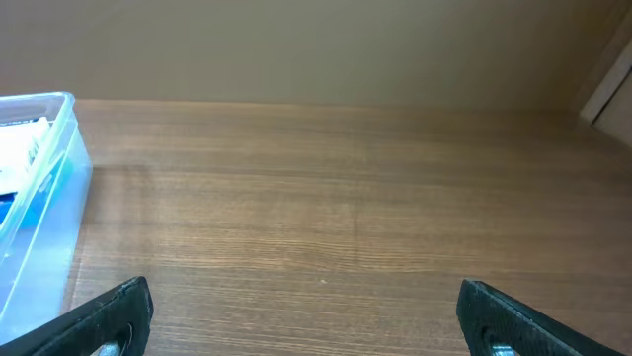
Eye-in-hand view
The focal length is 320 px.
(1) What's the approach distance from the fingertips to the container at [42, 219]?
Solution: 14.4 cm along the approach axis.
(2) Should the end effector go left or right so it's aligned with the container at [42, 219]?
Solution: Left!
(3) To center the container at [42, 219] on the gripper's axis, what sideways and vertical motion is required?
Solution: Shift 21.8 cm to the left and 6.6 cm down.
